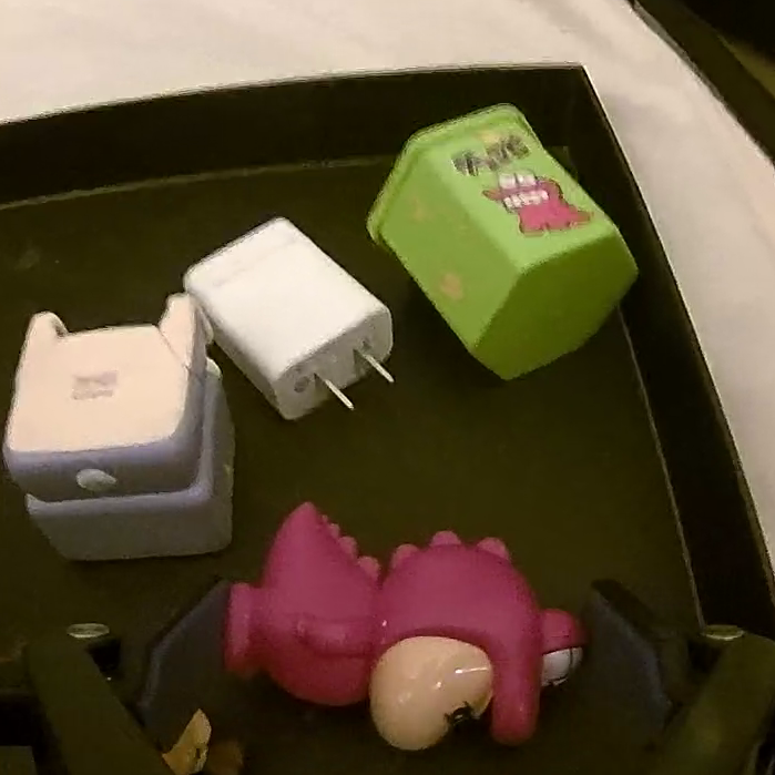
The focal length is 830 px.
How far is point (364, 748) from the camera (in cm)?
16.3
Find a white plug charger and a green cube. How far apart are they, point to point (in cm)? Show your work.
White plug charger: at (293, 319), depth ≈ 21.0 cm
Green cube: at (490, 224), depth ≈ 19.1 cm
Offset across the image ≈ 5.3 cm
Depth offset = 21.0 - 19.1 = 1.9 cm
Total distance = √(offset across the image² + depth offset²) = √(5.3² + 1.9²) = 5.6 cm
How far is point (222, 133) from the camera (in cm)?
27.1
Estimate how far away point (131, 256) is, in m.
0.259
